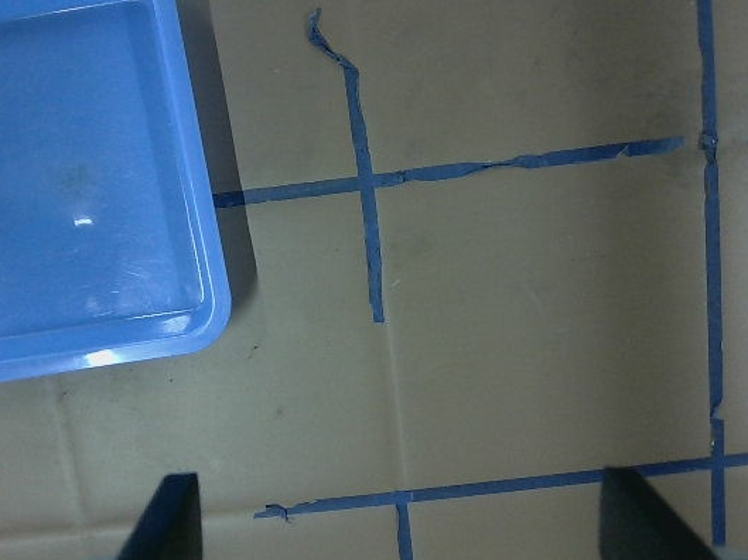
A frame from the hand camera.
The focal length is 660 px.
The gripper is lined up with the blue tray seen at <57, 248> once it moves 220 millimeters to the left and 23 millimeters up.
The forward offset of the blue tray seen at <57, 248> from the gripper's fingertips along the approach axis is 312 millimeters.
